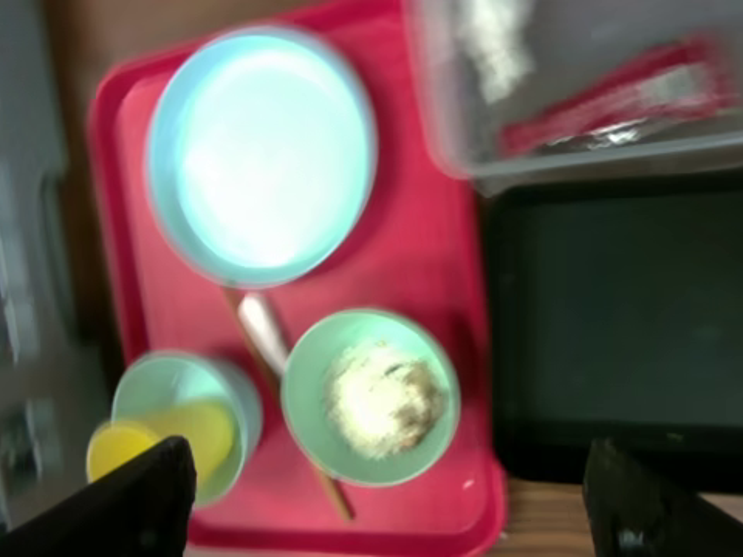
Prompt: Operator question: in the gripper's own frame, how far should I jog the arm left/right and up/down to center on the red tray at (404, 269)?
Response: 10 mm to the right; 75 mm down

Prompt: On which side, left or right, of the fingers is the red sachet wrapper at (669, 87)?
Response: right

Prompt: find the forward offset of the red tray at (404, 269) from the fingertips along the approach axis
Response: approx. 260 mm

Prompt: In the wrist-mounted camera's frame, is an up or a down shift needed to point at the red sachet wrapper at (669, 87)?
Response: up

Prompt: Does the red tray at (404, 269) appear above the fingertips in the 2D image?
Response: yes

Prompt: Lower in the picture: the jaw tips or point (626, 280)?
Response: the jaw tips

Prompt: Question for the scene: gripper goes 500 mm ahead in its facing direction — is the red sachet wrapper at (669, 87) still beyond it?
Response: no

